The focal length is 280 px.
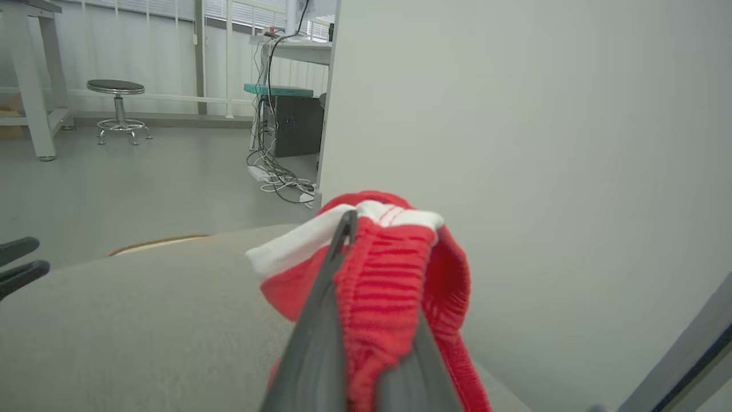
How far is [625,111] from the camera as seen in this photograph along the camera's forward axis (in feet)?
1.30

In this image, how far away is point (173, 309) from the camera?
355mm

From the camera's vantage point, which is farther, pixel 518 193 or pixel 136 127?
pixel 136 127

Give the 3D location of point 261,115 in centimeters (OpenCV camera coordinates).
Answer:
(-80.1, -67.7, 218.3)

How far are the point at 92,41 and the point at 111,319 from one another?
2974 mm

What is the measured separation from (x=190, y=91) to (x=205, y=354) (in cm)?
302.9

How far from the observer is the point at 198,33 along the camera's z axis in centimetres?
245.7

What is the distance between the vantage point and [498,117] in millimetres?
545

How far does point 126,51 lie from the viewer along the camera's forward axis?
2.28 meters

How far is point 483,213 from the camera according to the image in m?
0.59

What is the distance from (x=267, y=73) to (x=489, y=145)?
1894mm

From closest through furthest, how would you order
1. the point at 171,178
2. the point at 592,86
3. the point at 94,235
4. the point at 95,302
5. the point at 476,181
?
the point at 95,302, the point at 592,86, the point at 476,181, the point at 94,235, the point at 171,178

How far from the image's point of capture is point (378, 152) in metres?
0.83

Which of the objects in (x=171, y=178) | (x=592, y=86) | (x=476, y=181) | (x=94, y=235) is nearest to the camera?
(x=592, y=86)

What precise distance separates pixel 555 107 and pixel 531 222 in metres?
0.21

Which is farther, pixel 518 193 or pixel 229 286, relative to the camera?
pixel 518 193

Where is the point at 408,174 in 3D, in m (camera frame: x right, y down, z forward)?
(0.117, -0.076, 0.747)

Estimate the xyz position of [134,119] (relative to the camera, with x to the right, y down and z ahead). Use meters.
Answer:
(-2.056, -0.744, 2.449)

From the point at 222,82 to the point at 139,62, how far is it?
0.67m

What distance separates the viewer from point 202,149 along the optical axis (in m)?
2.24

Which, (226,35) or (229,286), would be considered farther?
(226,35)

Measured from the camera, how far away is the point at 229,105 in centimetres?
283.3

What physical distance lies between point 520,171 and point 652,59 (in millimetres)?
237
